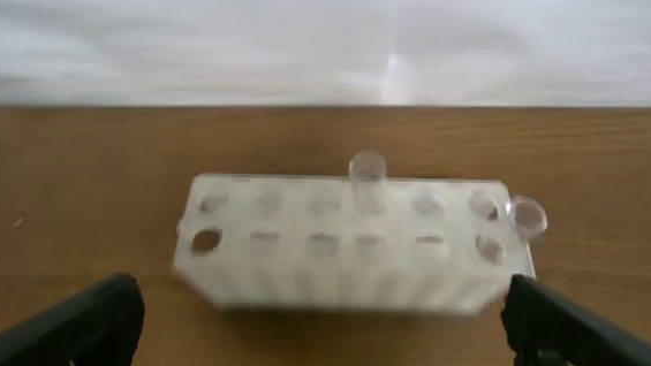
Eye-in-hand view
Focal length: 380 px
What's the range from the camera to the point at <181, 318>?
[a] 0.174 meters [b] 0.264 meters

[b] 0.264 meters

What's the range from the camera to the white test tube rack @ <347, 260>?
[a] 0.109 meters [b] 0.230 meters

[b] 0.230 meters

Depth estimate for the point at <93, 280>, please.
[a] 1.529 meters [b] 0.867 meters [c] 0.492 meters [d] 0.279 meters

[d] 0.279 meters

